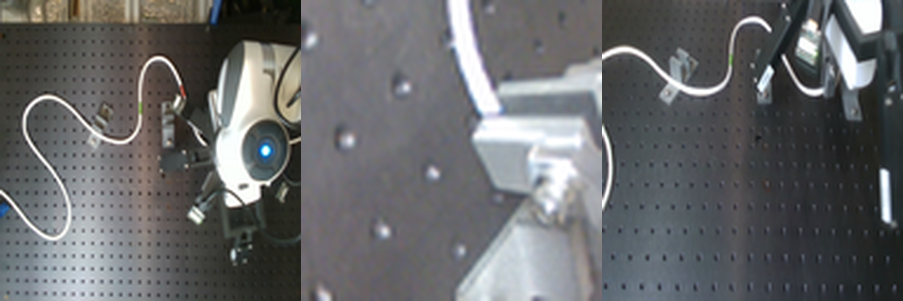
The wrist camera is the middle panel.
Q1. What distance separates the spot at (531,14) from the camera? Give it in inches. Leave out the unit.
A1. 7.7

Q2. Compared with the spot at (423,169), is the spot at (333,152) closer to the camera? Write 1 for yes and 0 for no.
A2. 1

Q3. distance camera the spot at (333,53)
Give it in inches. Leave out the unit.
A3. 5.1

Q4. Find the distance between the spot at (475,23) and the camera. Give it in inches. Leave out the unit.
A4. 6.7

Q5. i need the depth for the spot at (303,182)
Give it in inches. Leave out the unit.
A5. 4.8

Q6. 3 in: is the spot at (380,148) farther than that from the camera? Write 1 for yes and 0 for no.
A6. 1

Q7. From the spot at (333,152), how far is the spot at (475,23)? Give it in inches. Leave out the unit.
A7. 2.8

